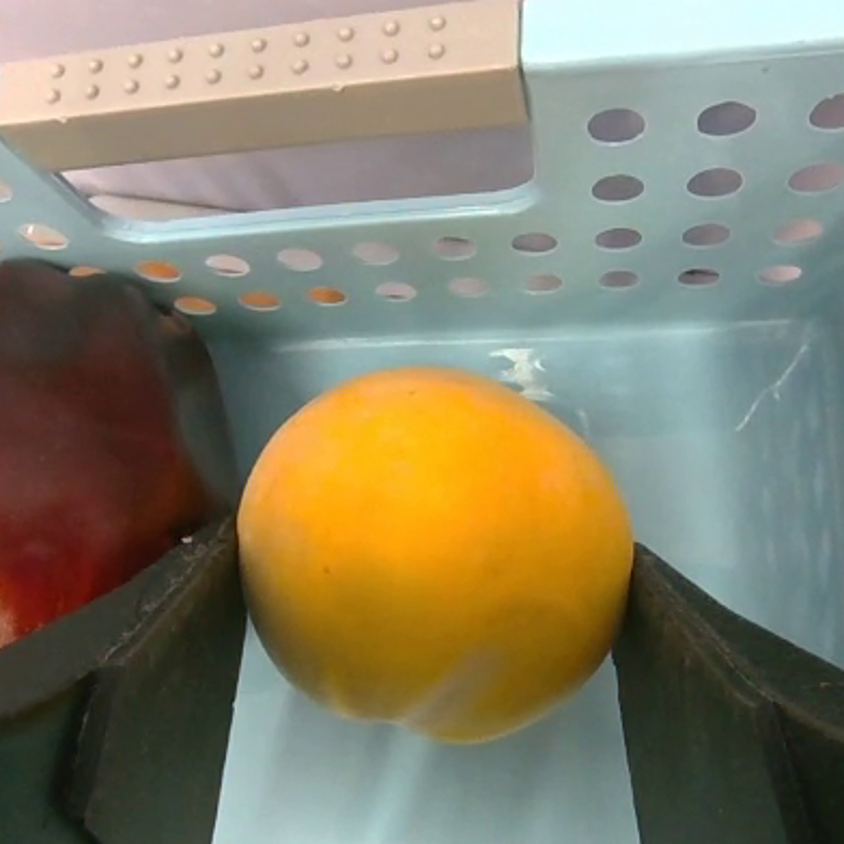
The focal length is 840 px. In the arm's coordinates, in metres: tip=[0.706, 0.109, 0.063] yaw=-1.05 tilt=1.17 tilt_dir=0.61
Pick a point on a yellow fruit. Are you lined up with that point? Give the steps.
Yellow fruit: pixel (435, 539)
Going straight down, the gripper lands at: (433, 553)
Offset right in the picture ≈ 0.009 m
Offset up in the picture ≈ -0.005 m
Picture right, in the arm's axes = (cos(yaw), sin(yaw)) = (cos(-1.05), sin(-1.05)) = (0.498, -0.867)
Picture up, in the arm's axes = (-sin(yaw), cos(yaw)) = (0.867, 0.498)
Move = offset right × picture right + offset up × picture up = 0.009 × (0.498, -0.867) + (-0.005) × (0.867, 0.498) = (0.000, -0.010) m
New position = tip + move = (0.706, 0.109) + (0.000, -0.010) = (0.706, 0.099) m
Length of the move = √(0.000² + (-0.010)²) = 0.010 m
Lined up (within 0.02 m)? 0.010 < 0.02, so yes
